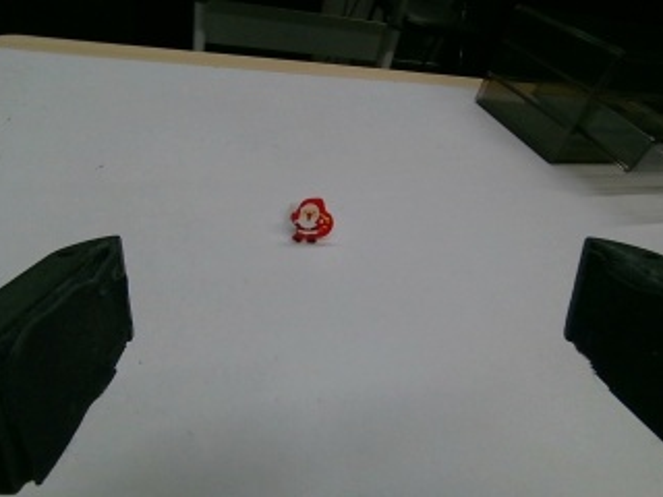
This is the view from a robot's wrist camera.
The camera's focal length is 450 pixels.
Can you tell how far point (661, 230) is from the camera? Reply in plain English.

Looking through the camera, point (661, 230) is about 0.375 m away.

Give the pixel coordinates of the box. Not visible? Then just say 'absent'.

(603, 114)

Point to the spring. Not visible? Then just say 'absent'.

absent

How far is point (208, 216) from where the picture was taken? Reply in plain English.

The camera is separated from point (208, 216) by 0.264 m.

